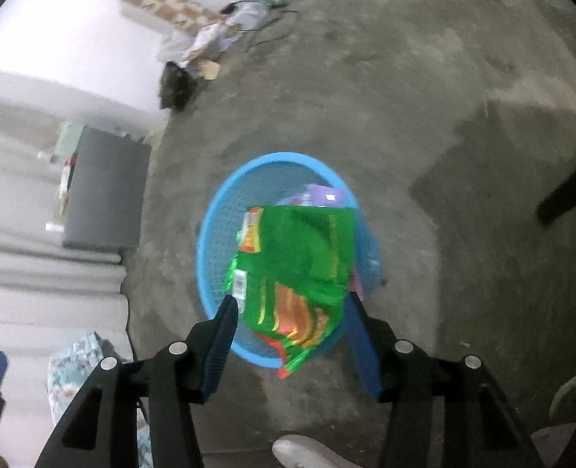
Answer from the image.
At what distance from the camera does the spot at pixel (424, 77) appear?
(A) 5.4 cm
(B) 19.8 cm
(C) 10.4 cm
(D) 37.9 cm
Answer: D
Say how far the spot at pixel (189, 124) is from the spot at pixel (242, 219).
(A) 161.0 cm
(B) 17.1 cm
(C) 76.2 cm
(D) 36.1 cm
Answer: C
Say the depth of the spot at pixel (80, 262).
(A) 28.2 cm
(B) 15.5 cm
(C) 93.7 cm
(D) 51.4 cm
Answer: C
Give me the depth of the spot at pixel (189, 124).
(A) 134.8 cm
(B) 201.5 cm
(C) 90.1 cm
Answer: C
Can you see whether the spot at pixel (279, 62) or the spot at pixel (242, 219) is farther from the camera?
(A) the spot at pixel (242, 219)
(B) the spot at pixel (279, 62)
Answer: B
